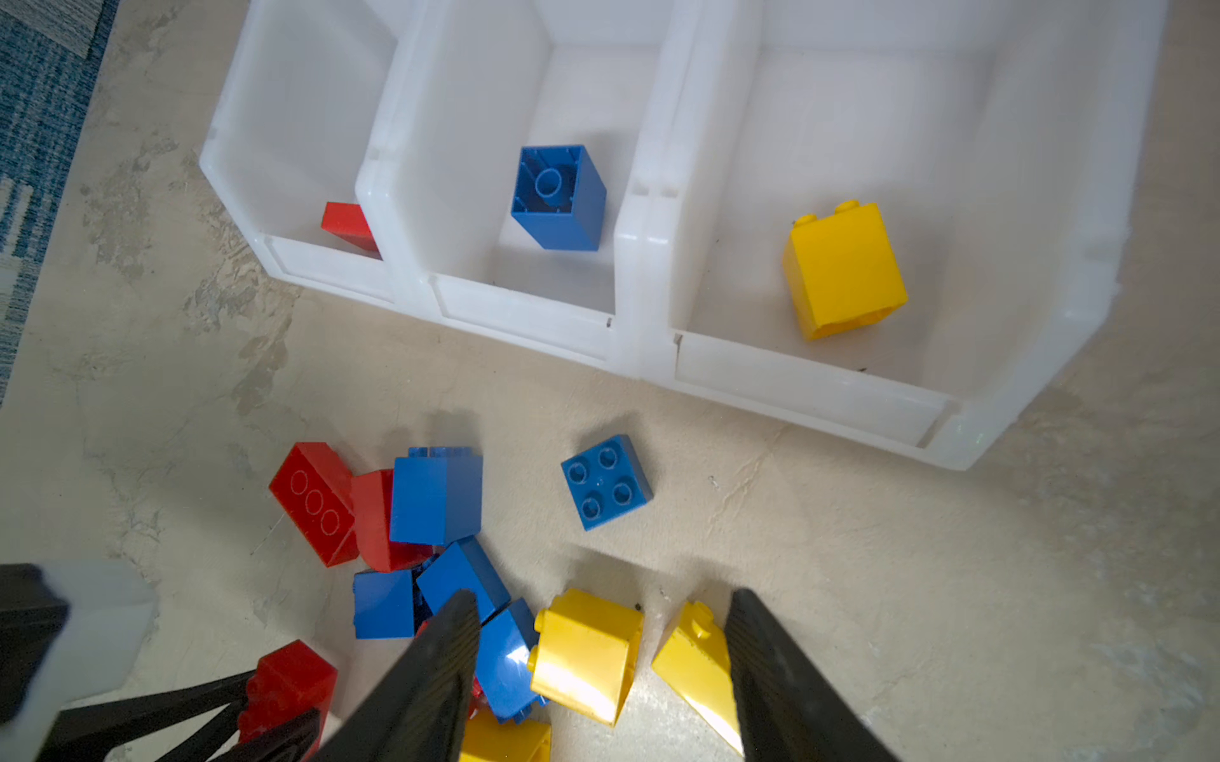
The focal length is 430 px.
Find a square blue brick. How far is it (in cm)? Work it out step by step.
Pixel: (438, 474)
Endpoints: (392, 494), (481, 497)
Span in the image = √((481 - 392)² + (497 - 494)²) = 89 px
True span ≈ 4.4 cm
Distance = focal length × true span / span in the image = 430 × 4.4 / 89 = 21.3 cm
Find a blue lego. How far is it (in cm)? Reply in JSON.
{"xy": [561, 188], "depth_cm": 19.9}
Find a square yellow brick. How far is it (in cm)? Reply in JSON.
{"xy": [582, 657], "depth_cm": 18.1}
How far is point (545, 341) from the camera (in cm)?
20.2
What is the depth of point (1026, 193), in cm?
13.6
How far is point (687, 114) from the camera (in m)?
0.14
